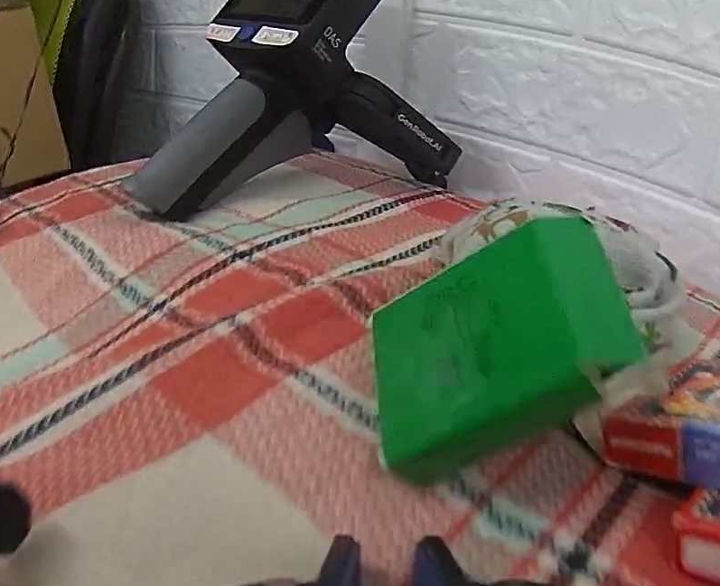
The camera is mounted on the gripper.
**From this vantage point, how far off is the spot at pixel (33,373)?**
234 mm

**Depth comparison between the spot at pixel (556,118) and the spot at pixel (362,331): which is farther?**
The spot at pixel (556,118)

**How far is the spot at pixel (362,331) to the spot at pixel (122,430)?**
95 mm

**Would you say the spot at pixel (82,491) lies more than 68 mm from where the camera is?**
Yes

**Give me the direct distance from the spot at pixel (82,491) to the spot at pixel (33,373).**
87 mm

**How far does the spot at pixel (79,358) sit from the spot at pixel (556,118)?**
301 mm

**Find the depth of the spot at pixel (79,358).**
243 mm

